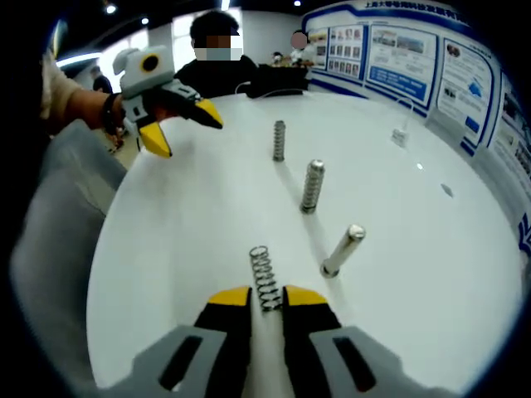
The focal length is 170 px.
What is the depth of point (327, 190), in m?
0.197
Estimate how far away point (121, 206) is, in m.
0.182
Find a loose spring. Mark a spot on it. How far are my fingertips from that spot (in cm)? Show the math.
Where the fingertips would meet: pixel (273, 284), depth ≈ 12.5 cm
Loose spring: pixel (264, 278), depth ≈ 12.3 cm
Ahead = object depth - fingertip depth = 12.3 - 12.5 = -0.2 cm
Right of the fingertips ≈ -0.7 cm
Down from the fingertips ≈ -0.7 cm
Distance = sqrt(ahead^2 + right^2 + down^2) = sqrt((-0.2)^2 + (-0.7)^2 + (-0.7)^2) = 1.0 cm
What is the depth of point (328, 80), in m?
2.681
